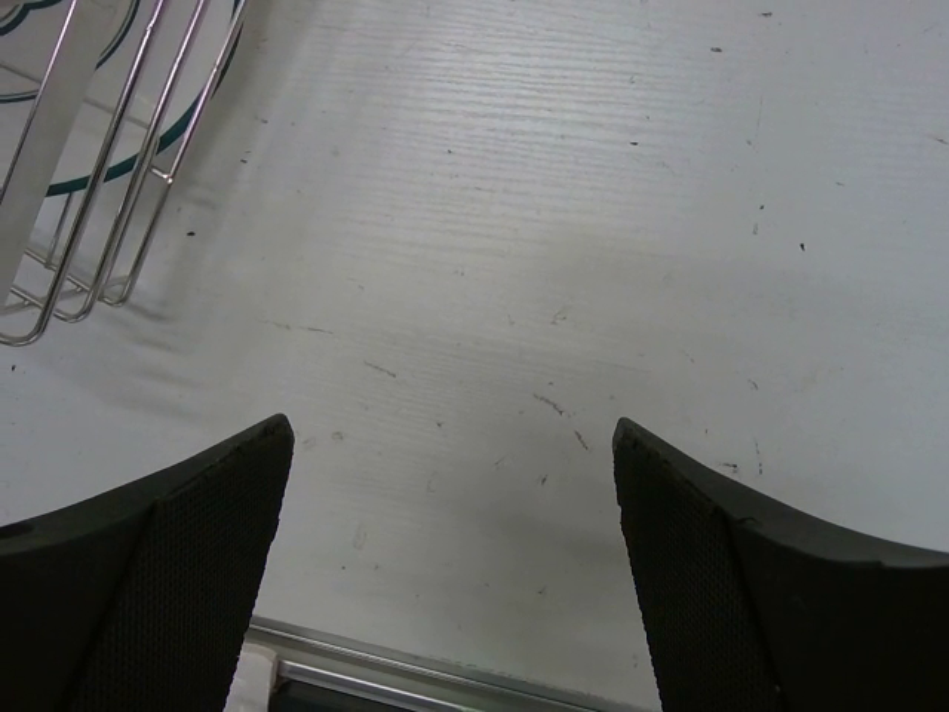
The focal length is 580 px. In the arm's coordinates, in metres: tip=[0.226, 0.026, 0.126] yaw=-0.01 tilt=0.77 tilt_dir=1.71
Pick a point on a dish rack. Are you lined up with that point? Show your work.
Dish rack: pixel (34, 155)
Going straight down, the gripper lands at: (499, 368)
Offset right in the picture ≈ -0.125 m
Offset up in the picture ≈ 0.074 m
Picture right, in the arm's axes = (cos(yaw), sin(yaw)) = (cos(-0.01), sin(-0.01)) = (1.000, -0.010)
Picture up, in the arm's axes = (-sin(yaw), cos(yaw)) = (0.010, 1.000)
Move = offset right * picture right + offset up * picture up = -0.125 * (1.000, -0.010) + 0.074 * (0.010, 1.000) = (-0.124, 0.075) m
New position = tip + move = (0.226, 0.026) + (-0.124, 0.075) = (0.102, 0.101) m
Length of the move = sqrt((-0.124)^2 + 0.075^2) = 0.145 m
Lined up (within 0.02 m)? 0.145 >= 0.02, so no
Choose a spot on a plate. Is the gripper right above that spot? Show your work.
Plate: pixel (31, 25)
Going straight down, the gripper lands at: (499, 368)
Offset right in the picture ≈ -0.221 m
Offset up in the picture ≈ 0.158 m
Picture right, in the arm's axes = (cos(yaw), sin(yaw)) = (cos(-0.01), sin(-0.01)) = (1.000, -0.010)
Picture up, in the arm's axes = (-sin(yaw), cos(yaw)) = (0.010, 1.000)
Move = offset right * picture right + offset up * picture up = -0.221 * (1.000, -0.010) + 0.158 * (0.010, 1.000) = (-0.219, 0.160) m
New position = tip + move = (0.226, 0.026) + (-0.219, 0.160) = (0.007, 0.186) m
Length of the move = sqrt((-0.219)^2 + 0.160^2) = 0.271 m
Lined up (within 0.02 m)? 0.271 >= 0.02, so no
